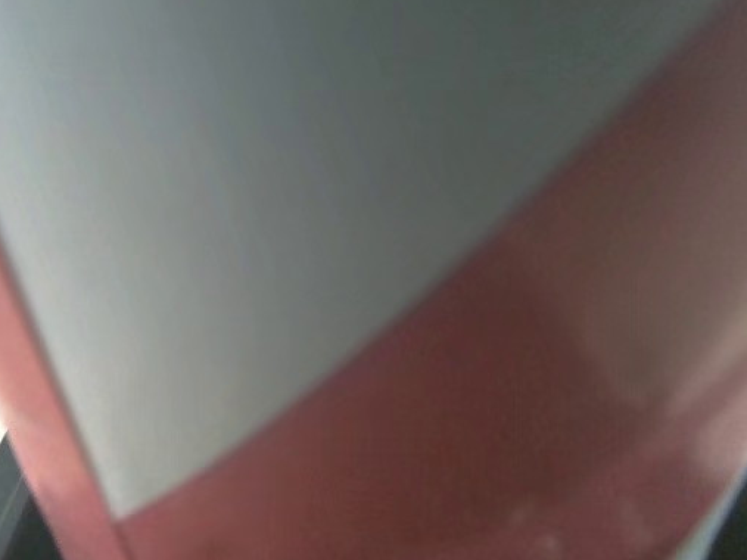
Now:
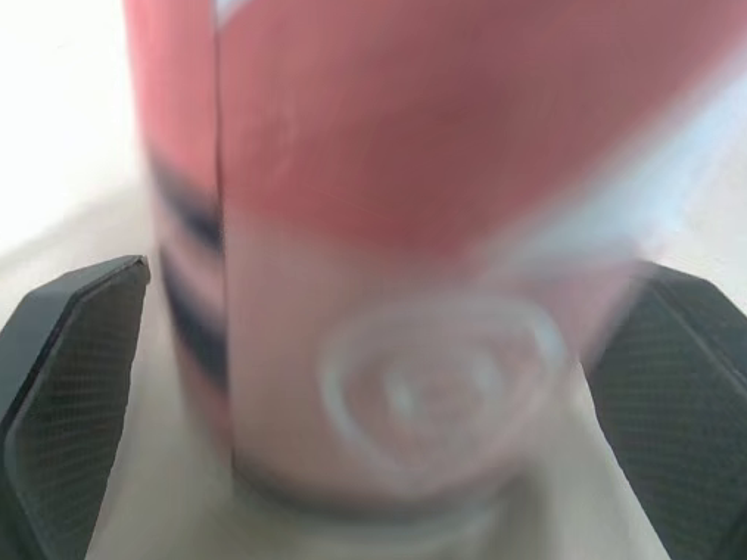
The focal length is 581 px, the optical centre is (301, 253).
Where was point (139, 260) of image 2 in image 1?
moved
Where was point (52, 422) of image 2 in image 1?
on the gripper
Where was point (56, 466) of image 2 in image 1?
on the gripper
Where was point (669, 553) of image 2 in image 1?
out of view
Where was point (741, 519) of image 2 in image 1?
out of view
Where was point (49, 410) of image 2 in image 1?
on the gripper
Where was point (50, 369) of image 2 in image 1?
on the gripper
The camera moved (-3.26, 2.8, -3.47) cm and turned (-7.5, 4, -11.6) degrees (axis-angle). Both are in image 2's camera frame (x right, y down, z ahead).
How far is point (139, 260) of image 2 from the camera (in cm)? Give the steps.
In image 1: it moved, so can't triangulate
Estimated depth ≈ 7.9 cm
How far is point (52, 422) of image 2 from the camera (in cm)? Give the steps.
In image 1: it moves with the camera, so can't triangulate
Estimated depth ≈ 6.4 cm
